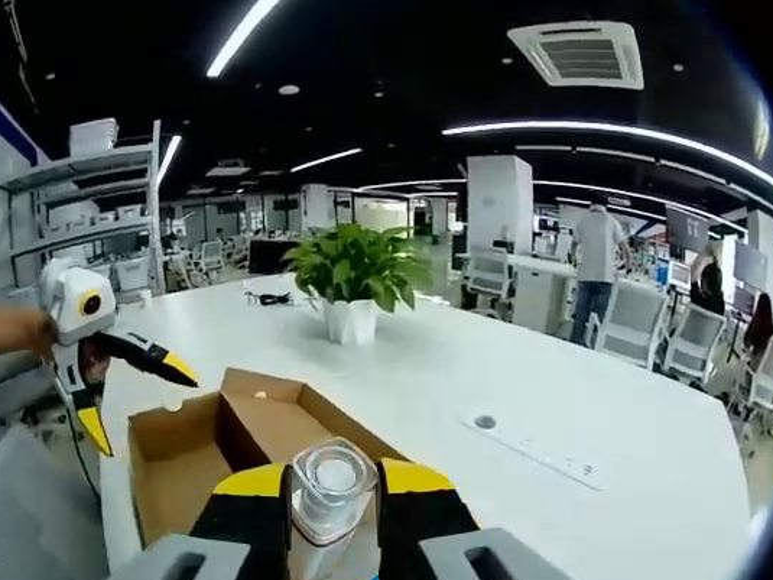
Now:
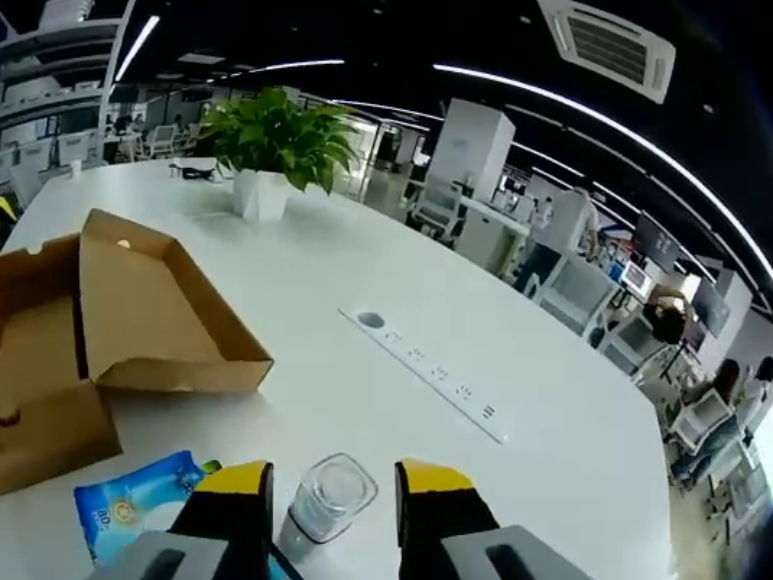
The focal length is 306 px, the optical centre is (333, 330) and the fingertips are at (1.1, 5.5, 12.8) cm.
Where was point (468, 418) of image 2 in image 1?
[576, 481]
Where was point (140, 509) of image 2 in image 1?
out of view
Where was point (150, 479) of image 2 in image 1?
out of view
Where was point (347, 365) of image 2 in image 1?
[480, 466]
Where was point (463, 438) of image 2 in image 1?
[573, 498]
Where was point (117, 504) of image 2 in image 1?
out of view
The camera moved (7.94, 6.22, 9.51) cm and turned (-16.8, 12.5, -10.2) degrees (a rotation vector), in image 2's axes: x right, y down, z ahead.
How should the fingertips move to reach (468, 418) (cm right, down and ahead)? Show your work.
In image 1: (576, 481)
Lens distortion: too large to triangulate
Depth ≈ 33.0 cm
Right of the camera ≈ 16.2 cm
Down from the camera ≈ 10.6 cm
From the fingertips = (right, down, depth) - fingertips = (16.2, 10.6, 33.0) - (1.1, 5.5, 12.8) = (15.1, 5.1, 20.2) cm
Between the fingers? no
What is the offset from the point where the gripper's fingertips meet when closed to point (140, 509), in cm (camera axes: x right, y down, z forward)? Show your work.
In image 1: out of view, so can't triangulate
Depth ≈ 14.3 cm
Right of the camera ≈ -12.5 cm
Down from the camera ≈ 11.6 cm
From the fingertips = (right, down, depth) - fingertips = (-12.5, 11.6, 14.3) - (1.1, 5.5, 12.8) = (-13.6, 6.1, 1.5) cm
Between the fingers? no
